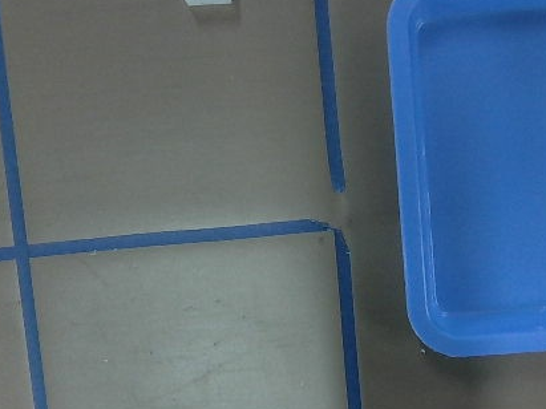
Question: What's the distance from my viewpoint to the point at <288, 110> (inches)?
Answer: 17.9

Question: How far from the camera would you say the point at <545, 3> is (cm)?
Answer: 42.9

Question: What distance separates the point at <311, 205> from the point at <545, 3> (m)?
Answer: 0.219

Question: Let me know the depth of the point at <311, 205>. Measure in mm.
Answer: 456

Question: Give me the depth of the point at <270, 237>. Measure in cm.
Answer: 45.9

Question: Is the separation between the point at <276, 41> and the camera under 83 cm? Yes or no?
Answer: Yes.

